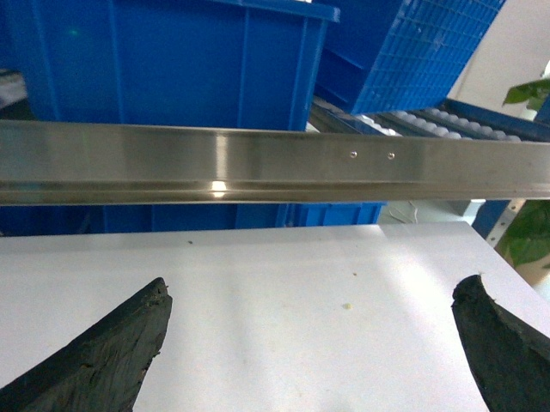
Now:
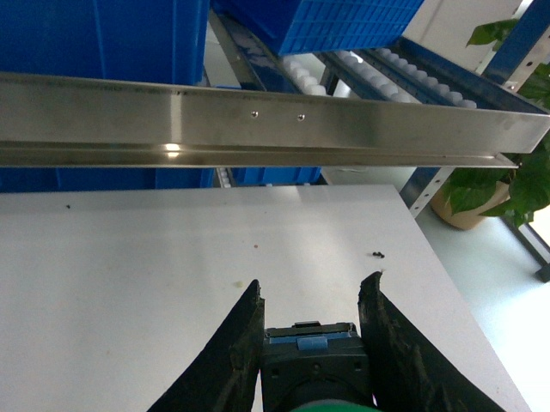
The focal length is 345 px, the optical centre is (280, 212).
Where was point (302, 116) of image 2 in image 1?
[392, 154]
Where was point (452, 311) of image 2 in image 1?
out of view
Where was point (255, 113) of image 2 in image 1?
[354, 153]
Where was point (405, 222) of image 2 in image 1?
[486, 254]
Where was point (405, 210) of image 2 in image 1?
[483, 243]
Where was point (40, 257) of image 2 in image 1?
[175, 282]
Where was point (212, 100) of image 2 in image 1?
[323, 142]
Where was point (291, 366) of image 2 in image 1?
moved
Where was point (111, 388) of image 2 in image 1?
[254, 392]
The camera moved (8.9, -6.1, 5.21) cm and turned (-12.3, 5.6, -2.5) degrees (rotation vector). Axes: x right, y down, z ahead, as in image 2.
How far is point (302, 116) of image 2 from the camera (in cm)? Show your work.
In image 1: (392, 154)
Lens distortion: small
Corrected for the turn = (392, 154) rotated by (12.3, -5.6, 2.5) degrees = (365, 81)
Parallax in x = 365 - 302 = 63 px
Pixels from centre = 365 - 280 = 85 px
Depth = (focal length * move right - pixels from centre * move ahead) / parallax = (345 * 8.9 - 85 * 5.21) / 63 = (3070.5 - 442.85) / 63 = 2627.65 / 63 = 41.7 cm
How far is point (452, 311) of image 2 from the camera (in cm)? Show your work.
In image 1: out of view, so can't triangulate
Depth: about 47.7 cm
